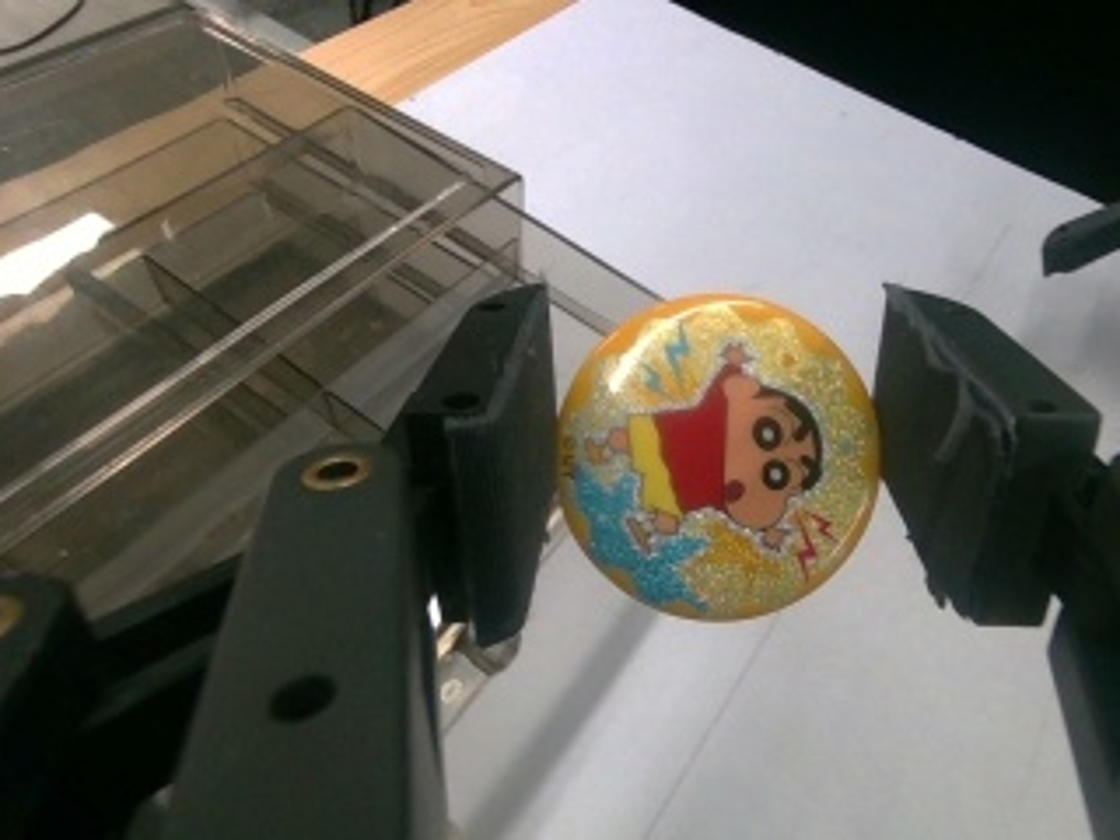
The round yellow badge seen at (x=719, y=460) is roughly 3.7 cm across.
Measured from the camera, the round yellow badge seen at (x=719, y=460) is 8.8 cm away.
